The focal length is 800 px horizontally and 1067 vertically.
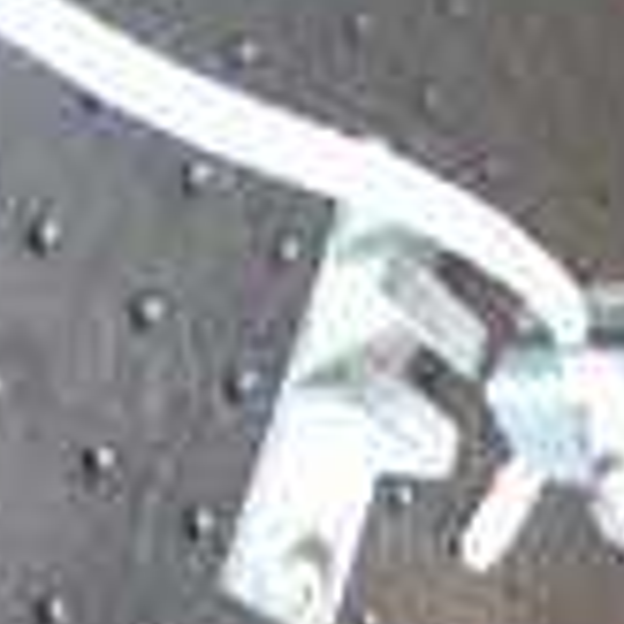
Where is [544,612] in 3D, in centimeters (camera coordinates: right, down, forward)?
(7.1, 6.9, 23.1)

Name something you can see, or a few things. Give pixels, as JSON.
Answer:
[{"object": "smooth round cord", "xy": [224, 117]}]

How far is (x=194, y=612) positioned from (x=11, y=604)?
0.133ft

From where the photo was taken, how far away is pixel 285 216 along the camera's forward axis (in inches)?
7.30

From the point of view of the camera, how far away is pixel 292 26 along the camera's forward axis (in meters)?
0.189

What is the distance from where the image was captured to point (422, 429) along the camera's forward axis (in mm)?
170

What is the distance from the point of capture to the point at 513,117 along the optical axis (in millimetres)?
231

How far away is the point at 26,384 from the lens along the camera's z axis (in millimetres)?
151

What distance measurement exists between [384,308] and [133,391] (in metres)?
0.060

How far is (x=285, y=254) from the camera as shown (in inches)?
7.38

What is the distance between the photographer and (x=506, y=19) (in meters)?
0.232

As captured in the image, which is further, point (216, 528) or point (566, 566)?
point (566, 566)

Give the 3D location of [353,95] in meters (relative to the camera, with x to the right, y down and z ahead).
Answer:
(0.010, -0.041, 0.198)

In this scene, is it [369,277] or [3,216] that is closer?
[3,216]

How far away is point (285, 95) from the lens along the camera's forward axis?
18.7 cm

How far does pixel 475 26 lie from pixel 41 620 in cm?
16.6

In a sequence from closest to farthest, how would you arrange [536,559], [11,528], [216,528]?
[11,528], [216,528], [536,559]

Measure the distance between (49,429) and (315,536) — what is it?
0.065 meters
